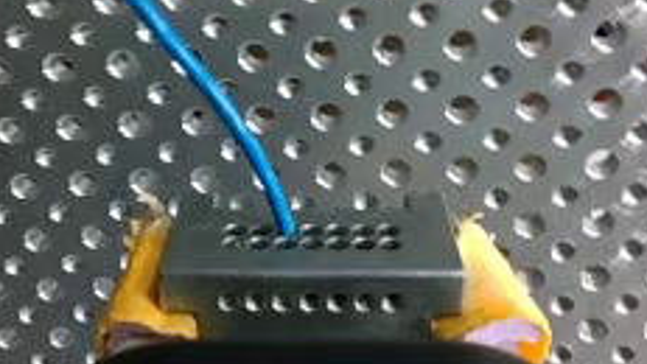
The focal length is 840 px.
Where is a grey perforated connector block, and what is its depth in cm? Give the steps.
Location: (348, 281)
Edges: (163, 275), (459, 264)
Apparent size = sqrt((459 - 163)**2 + (275 - 264)**2) = 296 px
Actual size ~ 4.0 cm
Depth = focal length * actual size / apparent size = 840 * 4.0 / 296 = 11.4 cm
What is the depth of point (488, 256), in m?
0.123
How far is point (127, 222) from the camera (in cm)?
27.7
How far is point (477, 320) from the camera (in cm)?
11.3
